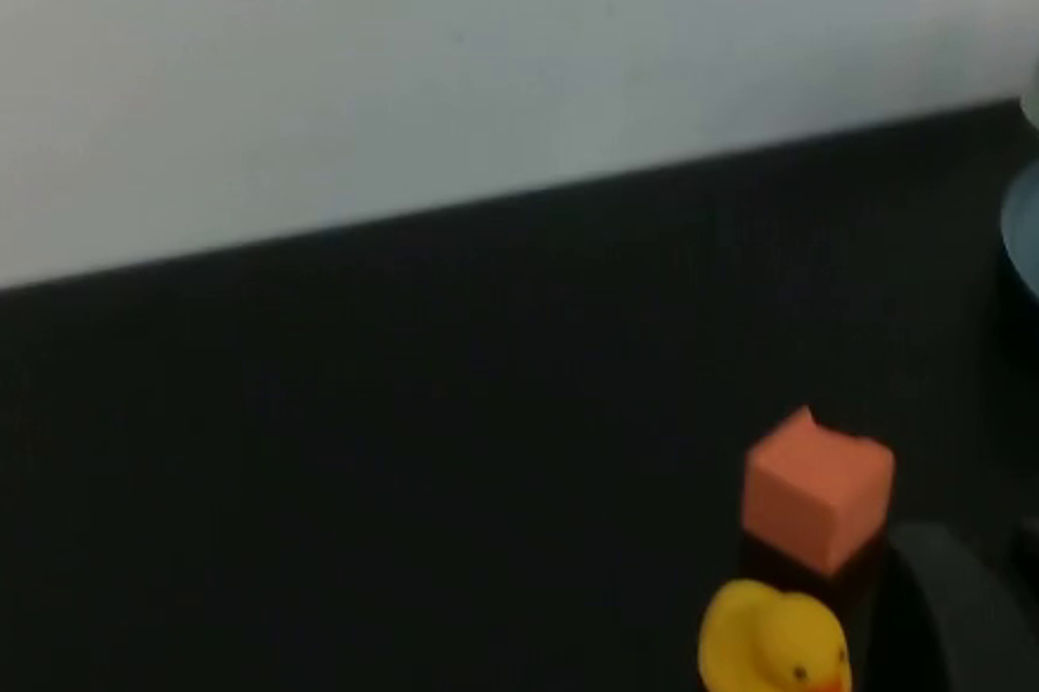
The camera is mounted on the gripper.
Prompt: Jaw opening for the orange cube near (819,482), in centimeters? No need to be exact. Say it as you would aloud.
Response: Six centimetres

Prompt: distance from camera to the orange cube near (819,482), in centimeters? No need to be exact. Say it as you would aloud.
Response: Fifty-two centimetres

